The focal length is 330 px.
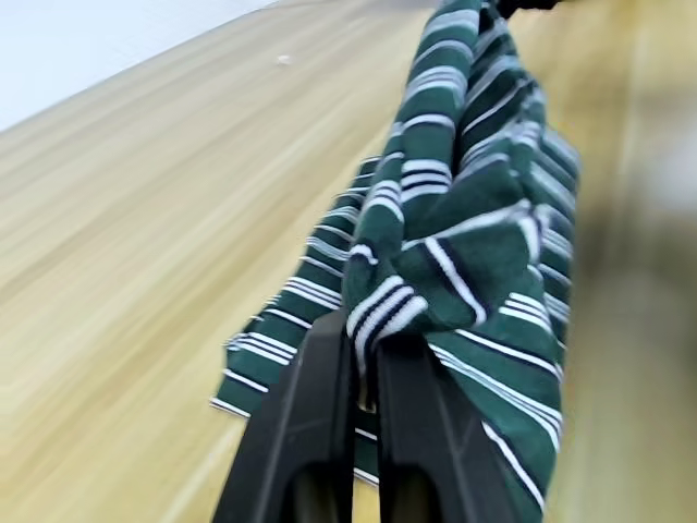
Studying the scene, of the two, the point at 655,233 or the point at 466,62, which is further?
the point at 655,233

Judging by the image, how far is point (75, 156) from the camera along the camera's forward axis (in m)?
0.430

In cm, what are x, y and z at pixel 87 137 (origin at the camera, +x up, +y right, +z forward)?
(20.7, -37.8, 46.7)

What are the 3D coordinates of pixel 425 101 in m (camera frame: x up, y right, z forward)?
(0.068, 0.027, 0.124)

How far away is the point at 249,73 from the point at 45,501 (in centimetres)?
59.4

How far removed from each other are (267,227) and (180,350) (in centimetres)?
11.7

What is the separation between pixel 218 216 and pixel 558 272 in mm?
264

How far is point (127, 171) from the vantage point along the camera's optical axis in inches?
14.91

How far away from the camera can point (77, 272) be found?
0.269 meters

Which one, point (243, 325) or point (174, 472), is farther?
point (243, 325)

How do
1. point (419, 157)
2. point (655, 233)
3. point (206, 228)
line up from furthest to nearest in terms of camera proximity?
point (206, 228) > point (655, 233) > point (419, 157)

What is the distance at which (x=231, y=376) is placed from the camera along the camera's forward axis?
18.2 centimetres

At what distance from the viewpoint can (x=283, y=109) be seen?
1.403 ft

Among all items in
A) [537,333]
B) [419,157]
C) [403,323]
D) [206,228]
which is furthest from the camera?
[206,228]

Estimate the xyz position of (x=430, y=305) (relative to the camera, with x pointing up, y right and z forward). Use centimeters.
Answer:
(-0.5, 1.6, 6.9)

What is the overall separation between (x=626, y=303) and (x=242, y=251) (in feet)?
0.821

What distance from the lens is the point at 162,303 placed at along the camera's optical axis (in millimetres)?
231

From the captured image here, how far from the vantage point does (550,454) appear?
5.12 inches

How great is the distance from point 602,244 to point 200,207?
318mm

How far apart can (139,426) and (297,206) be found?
19.2 centimetres

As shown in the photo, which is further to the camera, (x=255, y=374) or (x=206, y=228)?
(x=206, y=228)

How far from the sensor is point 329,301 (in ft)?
0.609

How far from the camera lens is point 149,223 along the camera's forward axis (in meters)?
0.301
